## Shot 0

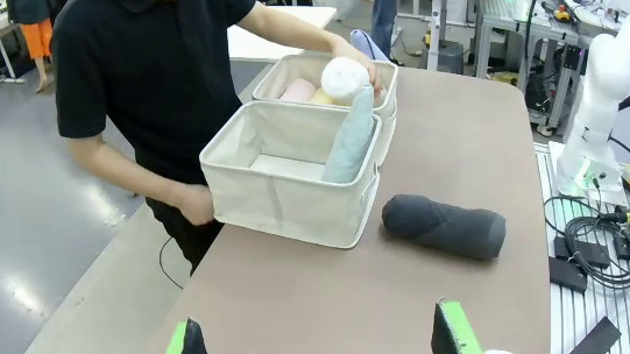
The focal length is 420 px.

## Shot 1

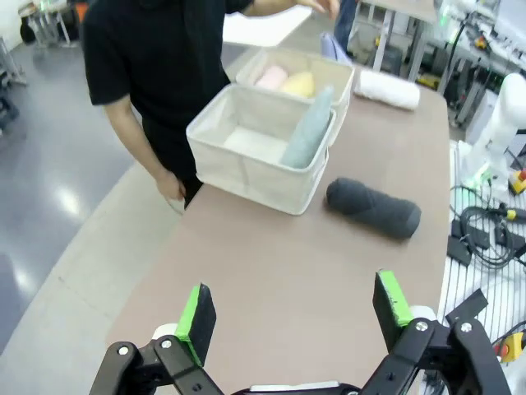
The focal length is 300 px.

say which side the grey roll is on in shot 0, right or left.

right

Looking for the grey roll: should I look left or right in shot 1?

right

